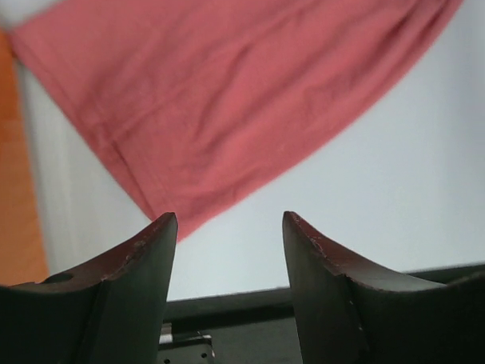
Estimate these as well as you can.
1. Can you tell how far the cloth at (200, 91) is from the camera? [mm] Just the number.
299
2. Sideways distance, fingertips to the cloth at (200, 91)? [mm]
left 25
